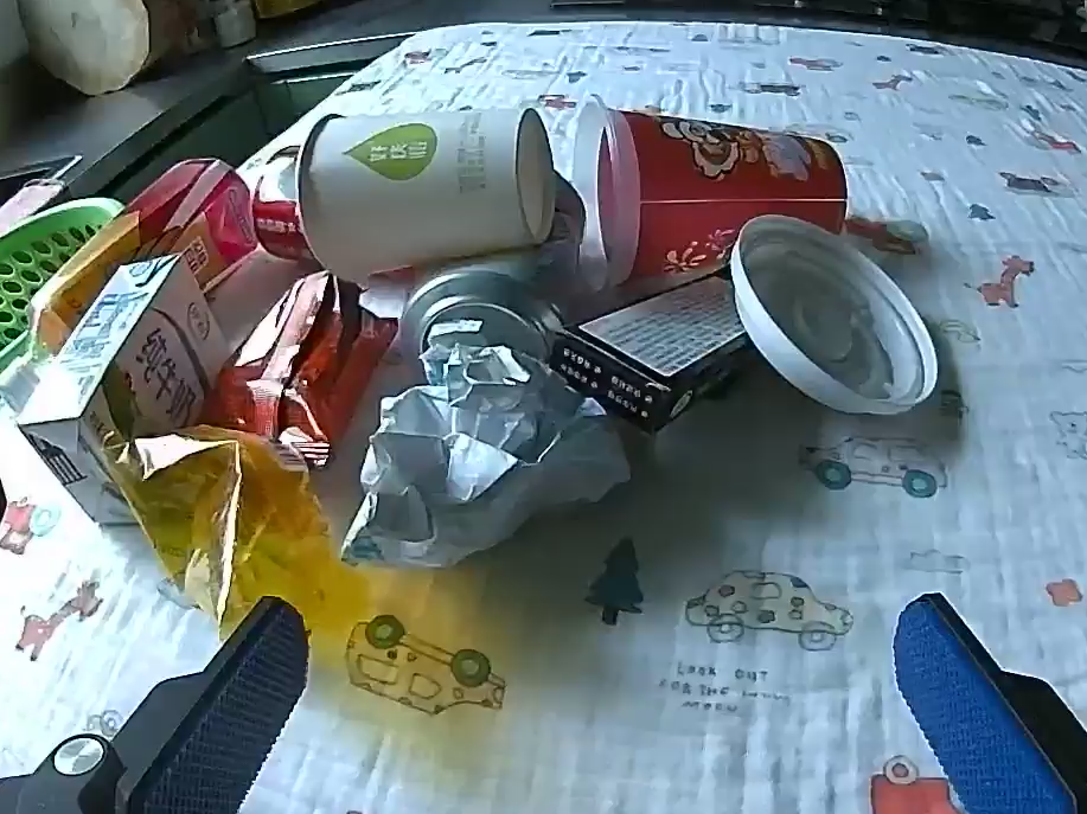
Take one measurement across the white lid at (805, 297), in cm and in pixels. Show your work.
Physical span ≈ 9.3 cm
Edge pixels: (741, 232), (913, 405)
Span in the image = √((913 - 741)² + (405 - 232)²) = 244 px
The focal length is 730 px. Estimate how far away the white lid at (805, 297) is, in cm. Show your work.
Distance = focal length × physical span / span in the image = 730 × 9.3 / 244 = 27.8 cm
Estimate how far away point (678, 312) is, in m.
0.27
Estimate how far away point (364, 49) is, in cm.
83.9
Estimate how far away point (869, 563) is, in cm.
22.2
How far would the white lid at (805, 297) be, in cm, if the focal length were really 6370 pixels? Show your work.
Distance = focal length × physical span / span in the image = 6370 × 9.3 / 244 = 242.8 cm
